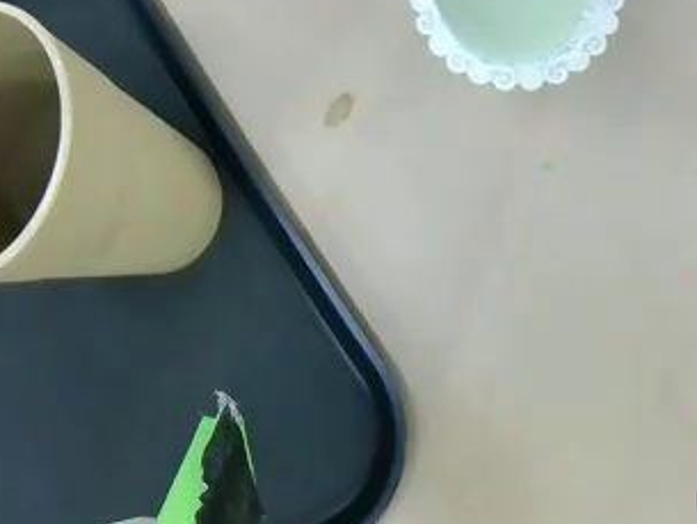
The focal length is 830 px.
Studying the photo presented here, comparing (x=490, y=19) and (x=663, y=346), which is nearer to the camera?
(x=490, y=19)

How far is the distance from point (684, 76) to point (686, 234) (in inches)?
2.83

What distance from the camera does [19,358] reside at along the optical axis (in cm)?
39.3

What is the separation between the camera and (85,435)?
382 mm

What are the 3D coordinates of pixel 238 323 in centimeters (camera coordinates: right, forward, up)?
(-5.0, 37.1, -2.8)

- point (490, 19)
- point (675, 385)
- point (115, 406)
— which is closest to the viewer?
point (490, 19)

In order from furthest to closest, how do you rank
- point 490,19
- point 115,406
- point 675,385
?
1. point 115,406
2. point 675,385
3. point 490,19

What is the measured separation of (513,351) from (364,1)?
17.4cm

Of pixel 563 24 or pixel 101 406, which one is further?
pixel 101 406

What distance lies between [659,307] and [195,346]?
0.21 metres

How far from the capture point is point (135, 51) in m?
0.39

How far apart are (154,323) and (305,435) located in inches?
3.42

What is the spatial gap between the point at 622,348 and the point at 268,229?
165 mm

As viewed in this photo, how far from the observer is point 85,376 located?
384mm

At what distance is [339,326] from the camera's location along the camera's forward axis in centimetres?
35.6

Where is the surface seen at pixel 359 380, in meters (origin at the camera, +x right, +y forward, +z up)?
(0.004, 0.358, -0.052)

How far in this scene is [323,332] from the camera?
362 mm

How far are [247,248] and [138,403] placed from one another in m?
0.09

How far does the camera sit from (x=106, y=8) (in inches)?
15.72

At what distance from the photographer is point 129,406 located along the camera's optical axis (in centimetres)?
37.8

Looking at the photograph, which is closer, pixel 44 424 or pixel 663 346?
pixel 663 346

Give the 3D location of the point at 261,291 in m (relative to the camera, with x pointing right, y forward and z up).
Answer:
(-0.039, 0.370, -0.013)

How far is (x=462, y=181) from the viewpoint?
1.183ft
